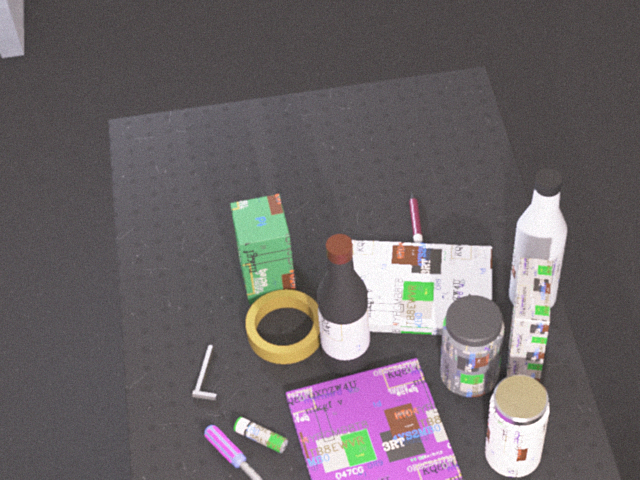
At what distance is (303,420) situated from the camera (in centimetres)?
152.8

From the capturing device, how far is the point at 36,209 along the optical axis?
2599 millimetres

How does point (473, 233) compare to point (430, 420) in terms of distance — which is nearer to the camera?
point (430, 420)

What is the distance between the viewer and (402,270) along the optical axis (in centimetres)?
166.1

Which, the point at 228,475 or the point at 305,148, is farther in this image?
the point at 305,148

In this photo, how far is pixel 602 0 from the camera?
9.514 ft

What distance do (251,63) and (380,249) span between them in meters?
1.24

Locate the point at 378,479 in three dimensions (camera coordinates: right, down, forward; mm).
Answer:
(68, 278, 1475)

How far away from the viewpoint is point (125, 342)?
163.0cm

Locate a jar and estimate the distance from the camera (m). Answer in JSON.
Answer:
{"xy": [471, 345], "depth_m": 1.464}

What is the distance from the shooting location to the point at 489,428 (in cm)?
144.4

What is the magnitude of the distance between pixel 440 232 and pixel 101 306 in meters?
0.94

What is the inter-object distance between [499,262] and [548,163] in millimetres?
974

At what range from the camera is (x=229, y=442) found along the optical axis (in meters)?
1.51

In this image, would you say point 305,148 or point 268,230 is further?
point 305,148

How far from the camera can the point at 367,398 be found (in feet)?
5.06

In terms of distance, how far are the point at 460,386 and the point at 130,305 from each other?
448 mm

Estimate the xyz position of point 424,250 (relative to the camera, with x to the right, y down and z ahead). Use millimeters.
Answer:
(138, 14, 1680)
